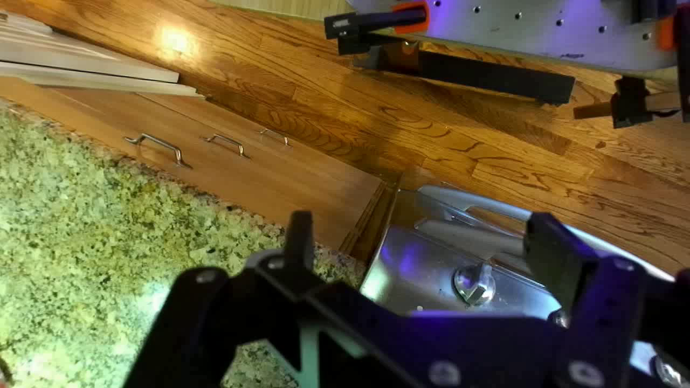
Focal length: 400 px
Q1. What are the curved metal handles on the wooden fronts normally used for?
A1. Pulling them open

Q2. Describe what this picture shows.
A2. A kitchen seen from above, with a speckled granite countertop over wooden cabinets, a metallic stove front with knobs, a wooden floor, and black gripper parts in the foreground.

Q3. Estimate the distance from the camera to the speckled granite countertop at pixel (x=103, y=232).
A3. About 55.6 cm

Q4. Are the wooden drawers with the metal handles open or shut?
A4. The wooden drawers are shut.

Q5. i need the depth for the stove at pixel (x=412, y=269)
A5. About 49.7 cm

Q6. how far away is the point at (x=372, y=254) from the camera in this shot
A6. About 53.8 cm

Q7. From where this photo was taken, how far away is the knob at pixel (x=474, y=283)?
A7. About 47.6 cm

